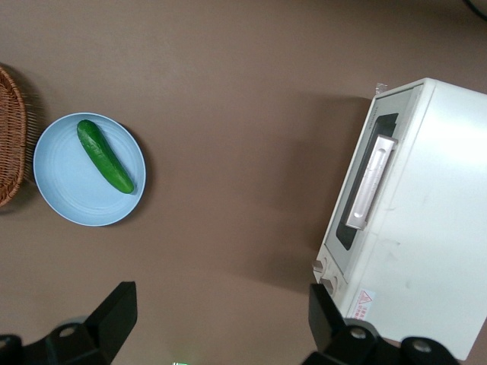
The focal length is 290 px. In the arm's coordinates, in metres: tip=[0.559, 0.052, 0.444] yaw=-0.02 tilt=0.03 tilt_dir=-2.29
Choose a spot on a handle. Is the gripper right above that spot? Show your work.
Handle: pixel (384, 144)
Where the gripper would land: (247, 176)
Gap right in the picture ≈ 0.191 m
Gap up in the picture ≈ 0.064 m
Picture right, in the arm's axes = (cos(yaw), sin(yaw)) = (cos(-0.02), sin(-0.02)) = (1.000, -0.020)
Picture up, in the arm's axes = (-sin(yaw), cos(yaw)) = (0.020, 1.000)
Move = gap right * picture right + gap up * picture up = 0.191 * (1.000, -0.020) + 0.064 * (0.020, 1.000) = (0.192, 0.060) m
Goal = tip + move = (0.559, 0.052) + (0.192, 0.060) = (0.751, 0.112) m
Length of the move = sqrt(0.192^2 + 0.060^2) = 0.201 m
Lined up (within 0.02 m)? 0.201 >= 0.02, so no
